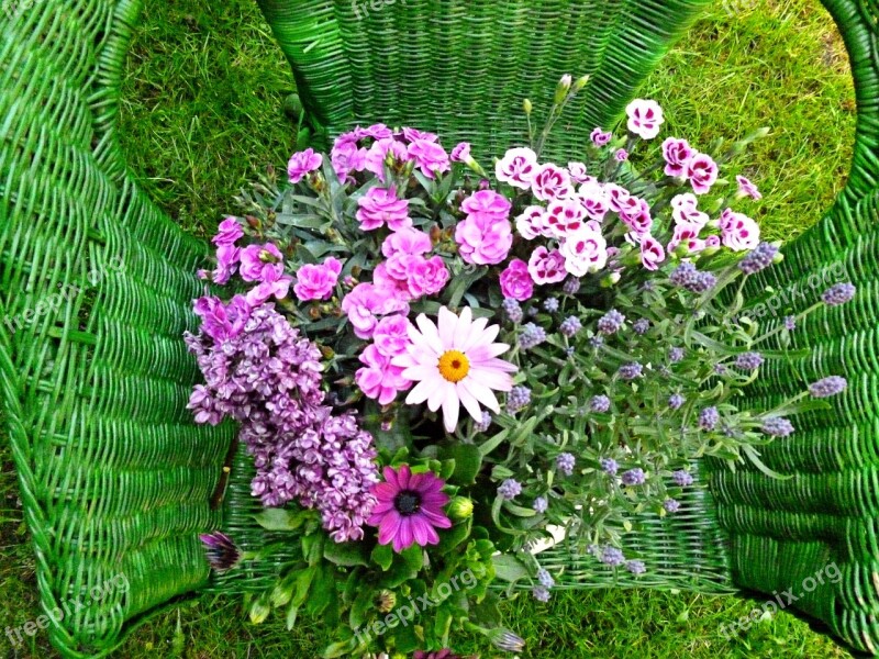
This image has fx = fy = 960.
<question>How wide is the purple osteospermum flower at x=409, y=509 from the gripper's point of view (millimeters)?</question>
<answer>50 millimeters</answer>
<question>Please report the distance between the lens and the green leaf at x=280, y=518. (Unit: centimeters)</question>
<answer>58.5 centimeters</answer>
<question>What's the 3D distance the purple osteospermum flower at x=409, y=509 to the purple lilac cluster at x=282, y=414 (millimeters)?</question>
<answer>97 millimeters</answer>
